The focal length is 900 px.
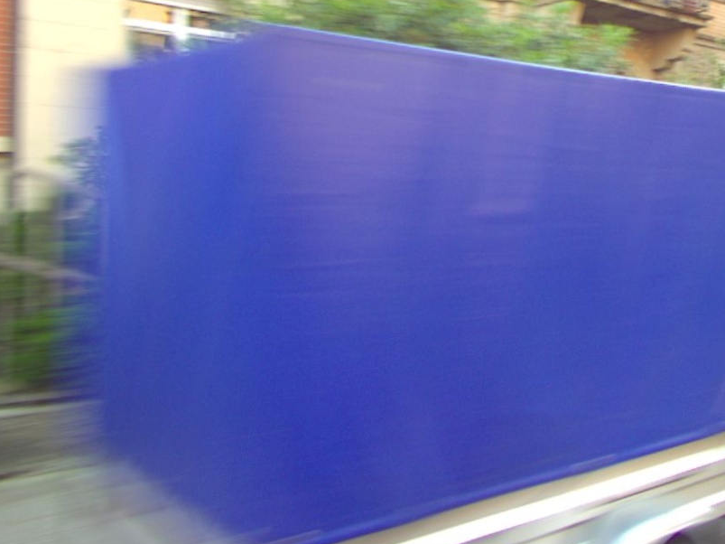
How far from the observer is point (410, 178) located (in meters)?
1.95

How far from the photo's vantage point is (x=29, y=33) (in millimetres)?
10355

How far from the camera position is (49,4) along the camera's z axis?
10428 millimetres

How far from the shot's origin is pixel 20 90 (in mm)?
10413

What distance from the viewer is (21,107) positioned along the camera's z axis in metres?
10.3

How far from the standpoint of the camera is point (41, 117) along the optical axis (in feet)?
34.5
